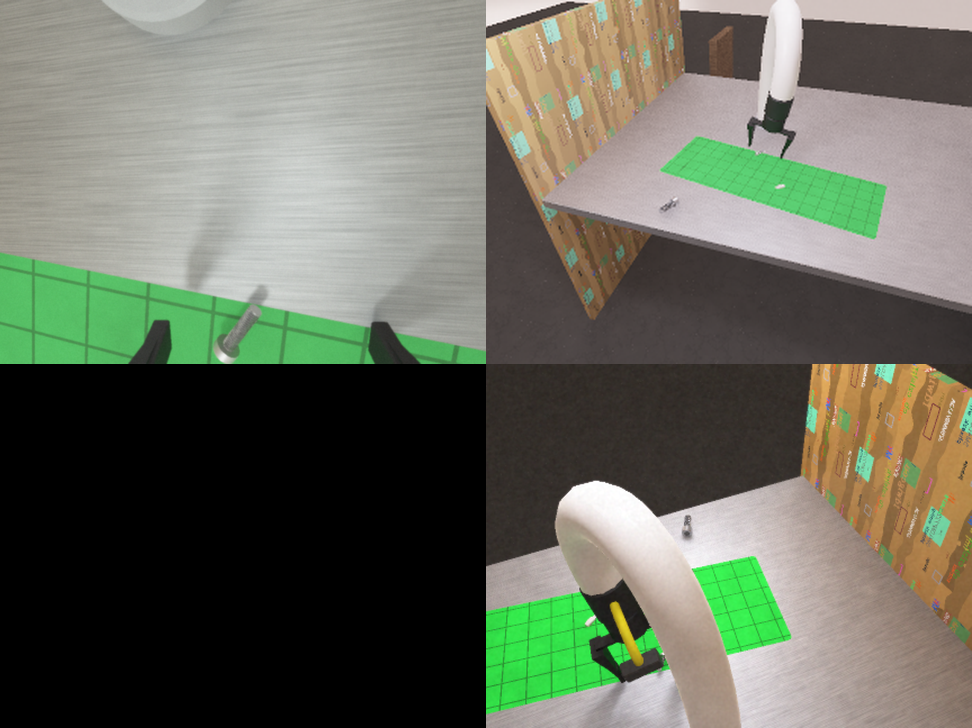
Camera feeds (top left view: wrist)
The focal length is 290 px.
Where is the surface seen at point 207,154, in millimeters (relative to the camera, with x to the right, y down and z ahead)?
(-20, -15, 166)

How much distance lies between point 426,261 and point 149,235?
0.499ft

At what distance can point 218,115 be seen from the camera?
0.531 feet

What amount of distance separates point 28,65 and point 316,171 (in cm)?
18.7

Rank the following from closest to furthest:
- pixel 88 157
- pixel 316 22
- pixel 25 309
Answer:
pixel 316 22 → pixel 88 157 → pixel 25 309

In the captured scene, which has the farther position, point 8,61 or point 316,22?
point 8,61

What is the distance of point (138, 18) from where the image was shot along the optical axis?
5.77 inches

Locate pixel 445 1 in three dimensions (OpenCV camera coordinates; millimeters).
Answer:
(92, -82, 134)

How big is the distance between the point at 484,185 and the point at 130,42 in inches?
7.80

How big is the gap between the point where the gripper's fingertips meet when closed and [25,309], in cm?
17.3

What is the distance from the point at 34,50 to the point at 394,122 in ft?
0.698

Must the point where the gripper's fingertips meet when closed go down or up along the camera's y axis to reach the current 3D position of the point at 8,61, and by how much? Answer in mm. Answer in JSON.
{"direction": "up", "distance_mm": 156}

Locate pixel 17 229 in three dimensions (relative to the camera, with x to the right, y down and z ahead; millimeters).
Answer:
(-153, 33, 200)

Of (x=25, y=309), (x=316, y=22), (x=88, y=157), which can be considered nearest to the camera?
(x=316, y=22)

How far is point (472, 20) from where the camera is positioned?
0.133 meters

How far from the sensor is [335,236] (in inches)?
6.14

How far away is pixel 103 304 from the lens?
0.191 metres

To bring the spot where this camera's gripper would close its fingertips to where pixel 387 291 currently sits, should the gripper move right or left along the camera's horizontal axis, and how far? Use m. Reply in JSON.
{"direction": "right", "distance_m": 0.061}

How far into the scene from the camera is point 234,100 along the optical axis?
6.27 inches

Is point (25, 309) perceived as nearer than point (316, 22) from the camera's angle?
No

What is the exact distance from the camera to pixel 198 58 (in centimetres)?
16.1

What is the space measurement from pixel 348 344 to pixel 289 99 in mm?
136

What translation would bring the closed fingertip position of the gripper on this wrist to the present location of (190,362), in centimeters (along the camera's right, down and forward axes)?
(-4.6, 3.2, 2.9)

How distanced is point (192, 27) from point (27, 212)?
160 mm

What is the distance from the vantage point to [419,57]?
139 millimetres

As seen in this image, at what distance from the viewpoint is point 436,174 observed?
14.3 cm
